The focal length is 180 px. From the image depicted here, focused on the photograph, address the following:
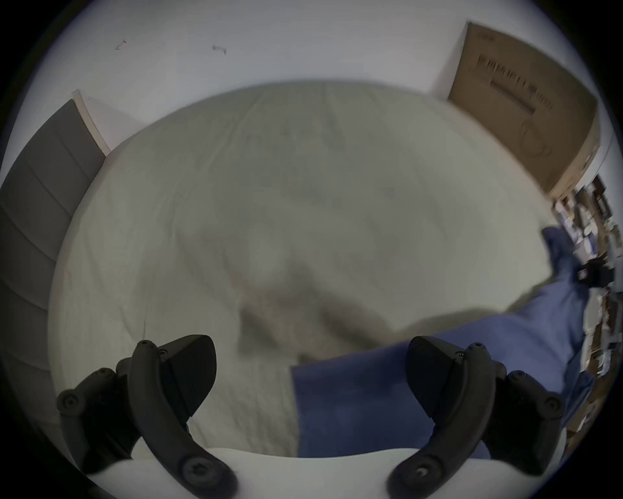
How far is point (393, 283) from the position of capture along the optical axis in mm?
119

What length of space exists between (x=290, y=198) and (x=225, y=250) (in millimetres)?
71

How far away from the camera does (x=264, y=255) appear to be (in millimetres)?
131

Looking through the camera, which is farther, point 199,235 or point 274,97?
point 274,97

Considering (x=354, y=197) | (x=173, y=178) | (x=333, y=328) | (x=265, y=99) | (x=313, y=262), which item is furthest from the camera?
(x=265, y=99)

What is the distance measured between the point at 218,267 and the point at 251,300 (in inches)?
1.51

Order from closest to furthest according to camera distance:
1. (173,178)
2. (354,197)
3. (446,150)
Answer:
(354,197) → (173,178) → (446,150)

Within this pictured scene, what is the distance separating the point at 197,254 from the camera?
132 millimetres

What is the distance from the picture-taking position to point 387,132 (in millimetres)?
227

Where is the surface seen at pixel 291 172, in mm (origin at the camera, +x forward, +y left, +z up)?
(175, 20, 79)

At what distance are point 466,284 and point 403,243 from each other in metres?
0.067

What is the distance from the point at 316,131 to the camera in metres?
0.219

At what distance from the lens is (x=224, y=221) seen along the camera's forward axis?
0.147 metres

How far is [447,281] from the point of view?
0.387 feet

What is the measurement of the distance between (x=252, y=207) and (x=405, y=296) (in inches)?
5.54

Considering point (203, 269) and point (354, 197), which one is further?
point (354, 197)

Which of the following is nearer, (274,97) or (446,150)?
(446,150)

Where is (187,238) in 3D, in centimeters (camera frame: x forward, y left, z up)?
(14.0, 11.0, 1.0)

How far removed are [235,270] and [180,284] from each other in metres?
0.051

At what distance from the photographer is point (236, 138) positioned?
0.721ft

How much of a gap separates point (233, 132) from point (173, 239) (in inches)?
7.62

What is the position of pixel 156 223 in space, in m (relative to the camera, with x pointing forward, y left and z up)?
(0.151, 0.166, 0.028)

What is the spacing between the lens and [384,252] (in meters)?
0.131
